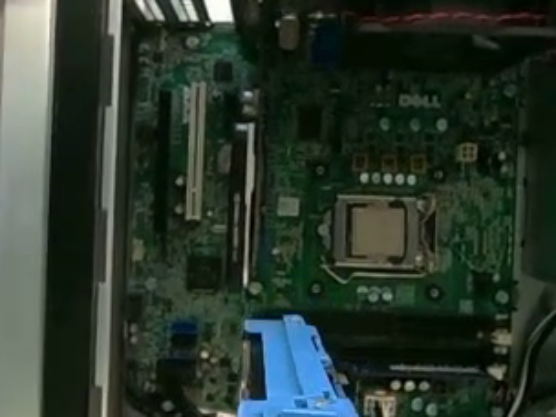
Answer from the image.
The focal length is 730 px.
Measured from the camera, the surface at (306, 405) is 164 millimetres away.
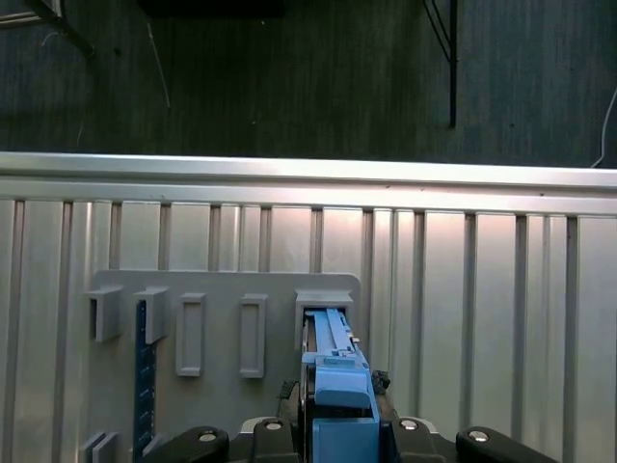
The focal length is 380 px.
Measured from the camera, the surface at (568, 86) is 1132 millimetres away.
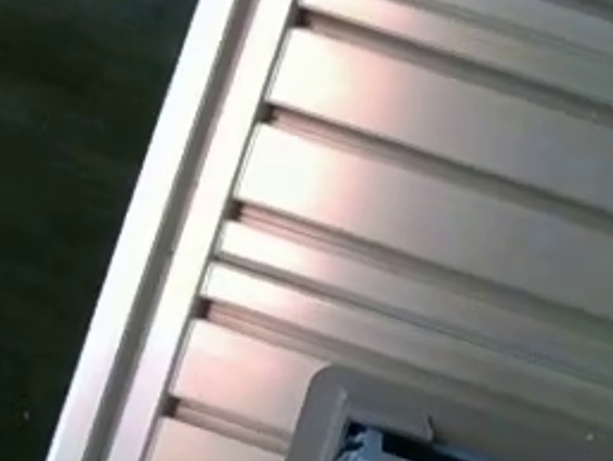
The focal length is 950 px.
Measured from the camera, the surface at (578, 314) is 356 millimetres away.
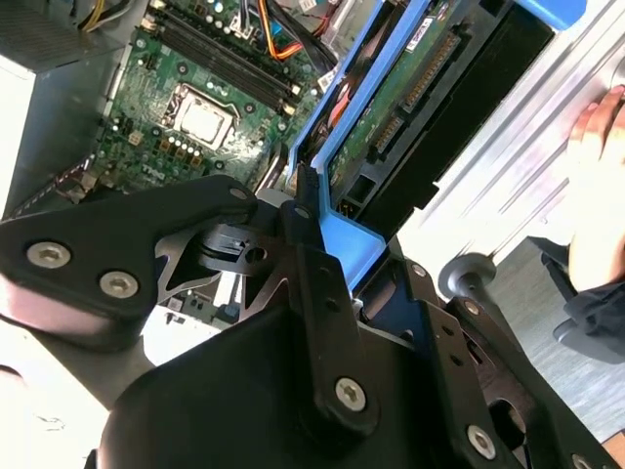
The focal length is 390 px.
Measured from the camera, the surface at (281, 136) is 419 millimetres away.
